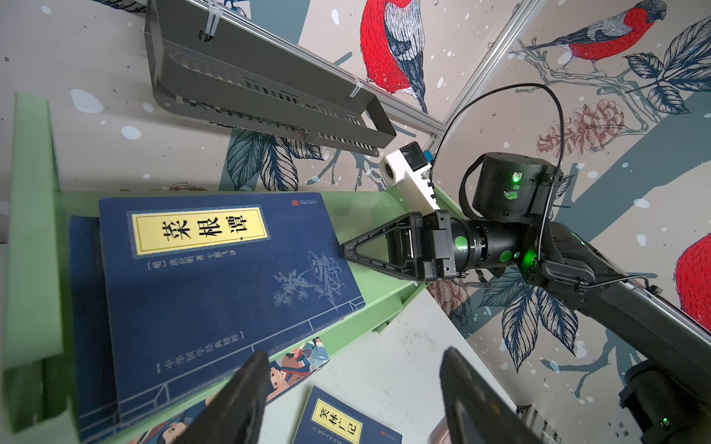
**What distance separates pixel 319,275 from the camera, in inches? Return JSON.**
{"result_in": 9.6}

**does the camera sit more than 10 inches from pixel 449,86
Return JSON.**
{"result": true}

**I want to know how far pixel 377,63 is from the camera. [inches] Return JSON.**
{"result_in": 22.9}

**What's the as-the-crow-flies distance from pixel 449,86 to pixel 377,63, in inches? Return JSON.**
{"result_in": 11.7}

